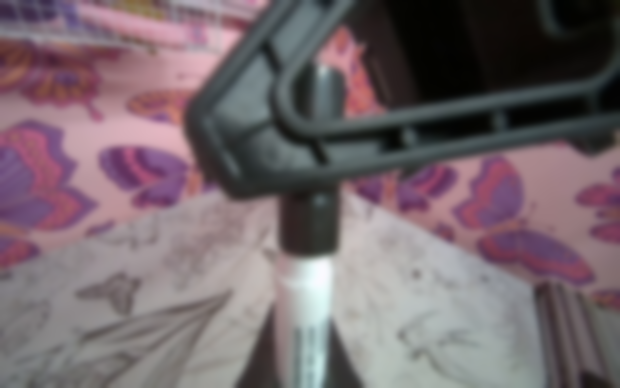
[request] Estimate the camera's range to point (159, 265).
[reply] 38.9 cm
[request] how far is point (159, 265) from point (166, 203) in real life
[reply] 18.5 cm
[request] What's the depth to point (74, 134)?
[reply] 36.6 cm
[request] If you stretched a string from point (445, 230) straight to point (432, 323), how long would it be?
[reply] 30.5 cm
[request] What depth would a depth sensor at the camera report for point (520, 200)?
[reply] 48.0 cm
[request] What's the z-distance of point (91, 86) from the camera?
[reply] 36.1 cm
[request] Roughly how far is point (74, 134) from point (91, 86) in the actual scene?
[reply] 8.1 cm
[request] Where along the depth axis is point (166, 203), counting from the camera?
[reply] 53.0 cm
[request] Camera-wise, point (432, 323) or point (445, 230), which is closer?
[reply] point (432, 323)
